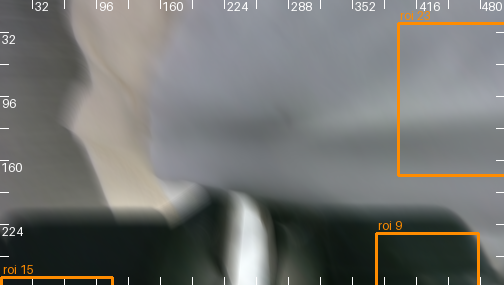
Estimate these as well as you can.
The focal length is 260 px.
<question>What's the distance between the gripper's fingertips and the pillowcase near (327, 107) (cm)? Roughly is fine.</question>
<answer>6</answer>
